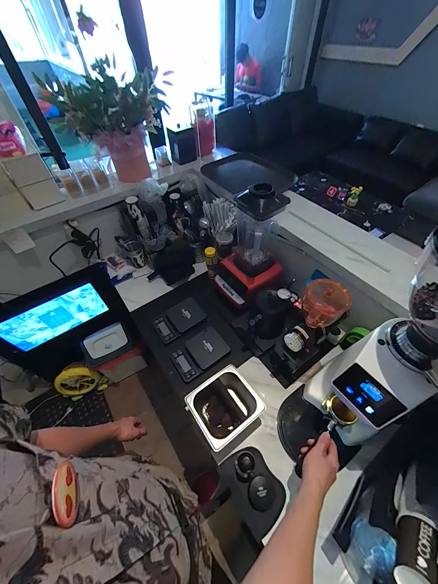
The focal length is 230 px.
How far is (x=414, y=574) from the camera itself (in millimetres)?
332

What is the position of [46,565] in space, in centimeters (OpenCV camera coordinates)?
(-14.7, 23.2, 19.6)

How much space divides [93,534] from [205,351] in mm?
585

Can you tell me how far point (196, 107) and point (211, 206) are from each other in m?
0.415

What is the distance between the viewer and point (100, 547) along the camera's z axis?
0.784 feet

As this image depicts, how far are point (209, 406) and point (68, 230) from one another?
0.858m

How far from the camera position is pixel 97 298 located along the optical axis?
1225mm

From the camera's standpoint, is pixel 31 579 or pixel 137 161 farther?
pixel 137 161

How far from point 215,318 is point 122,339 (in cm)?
65.8

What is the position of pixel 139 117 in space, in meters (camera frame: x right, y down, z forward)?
(-0.318, -0.701, 0.929)

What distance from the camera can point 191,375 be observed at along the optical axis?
0.779m

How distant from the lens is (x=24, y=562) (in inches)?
7.32

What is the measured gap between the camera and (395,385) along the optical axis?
449mm

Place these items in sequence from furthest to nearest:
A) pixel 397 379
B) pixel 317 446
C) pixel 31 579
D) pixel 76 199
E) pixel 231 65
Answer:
pixel 231 65, pixel 76 199, pixel 317 446, pixel 397 379, pixel 31 579

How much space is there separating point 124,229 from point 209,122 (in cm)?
61.4

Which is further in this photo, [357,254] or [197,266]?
[197,266]

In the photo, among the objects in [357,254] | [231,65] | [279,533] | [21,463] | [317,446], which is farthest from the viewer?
[231,65]

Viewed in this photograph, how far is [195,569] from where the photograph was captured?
1.194 ft

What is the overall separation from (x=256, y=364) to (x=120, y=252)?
808mm

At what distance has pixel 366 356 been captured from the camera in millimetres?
479

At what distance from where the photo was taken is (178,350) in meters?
0.823

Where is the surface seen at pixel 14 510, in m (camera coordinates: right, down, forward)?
(-0.180, 0.192, 0.203)

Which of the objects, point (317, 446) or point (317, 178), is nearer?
point (317, 446)
